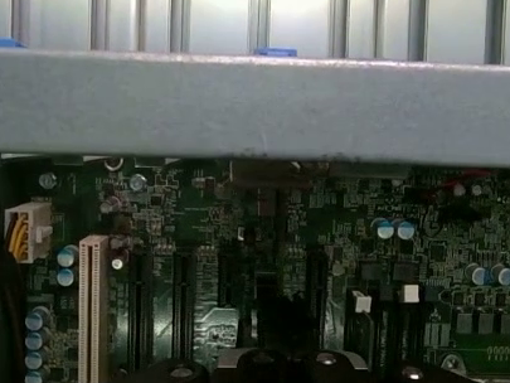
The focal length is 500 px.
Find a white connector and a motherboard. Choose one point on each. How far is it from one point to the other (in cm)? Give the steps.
White connector: at (34, 214), depth ≈ 20.9 cm
Motherboard: at (481, 274), depth ≈ 22.5 cm
Offset in the image plane ≈ 19.9 cm
Depth offset = 22.5 - 20.9 = 1.6 cm
Distance = √(offset in the image plane² + depth offset²) = √(19.9² + 1.6²) = 20.0 cm
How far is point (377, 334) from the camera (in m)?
0.23
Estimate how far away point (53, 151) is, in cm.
7.9
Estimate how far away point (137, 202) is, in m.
0.23
